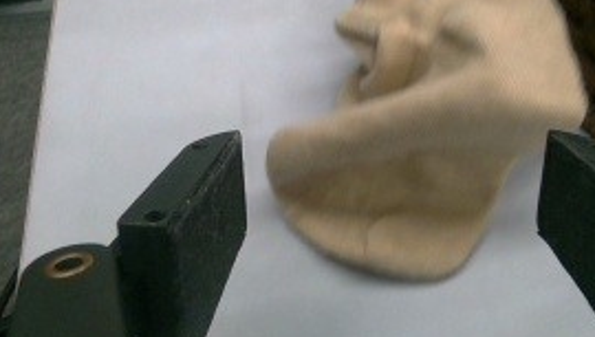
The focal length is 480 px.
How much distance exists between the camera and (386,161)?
0.15 m

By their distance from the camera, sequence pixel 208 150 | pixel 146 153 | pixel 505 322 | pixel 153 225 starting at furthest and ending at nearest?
pixel 146 153 → pixel 505 322 → pixel 208 150 → pixel 153 225

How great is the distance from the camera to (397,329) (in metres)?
0.14

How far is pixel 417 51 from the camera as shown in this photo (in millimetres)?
146

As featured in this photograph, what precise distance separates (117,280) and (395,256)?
103 mm

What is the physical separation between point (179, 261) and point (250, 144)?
115 mm

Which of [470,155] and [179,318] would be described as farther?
[470,155]

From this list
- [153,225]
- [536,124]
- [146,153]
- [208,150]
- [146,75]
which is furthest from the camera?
[146,75]

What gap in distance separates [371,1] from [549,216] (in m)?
0.11

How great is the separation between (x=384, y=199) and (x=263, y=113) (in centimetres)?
6.4

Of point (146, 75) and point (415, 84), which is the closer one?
point (415, 84)

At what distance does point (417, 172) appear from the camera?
150 millimetres

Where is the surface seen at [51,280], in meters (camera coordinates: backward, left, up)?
(-0.067, 0.032, -0.015)

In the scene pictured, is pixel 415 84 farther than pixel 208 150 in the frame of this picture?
Yes

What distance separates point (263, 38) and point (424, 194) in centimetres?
11.0

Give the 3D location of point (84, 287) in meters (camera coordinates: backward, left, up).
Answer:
(-0.065, 0.027, -0.015)

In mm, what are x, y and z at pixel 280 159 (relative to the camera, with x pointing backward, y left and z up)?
(-156, 5, 3)

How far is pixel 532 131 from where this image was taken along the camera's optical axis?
0.12 metres

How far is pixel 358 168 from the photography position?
0.504 ft

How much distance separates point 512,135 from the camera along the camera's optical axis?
0.412 feet

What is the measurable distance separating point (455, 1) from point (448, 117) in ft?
0.15

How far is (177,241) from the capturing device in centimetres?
7.0

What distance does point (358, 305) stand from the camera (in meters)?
0.15
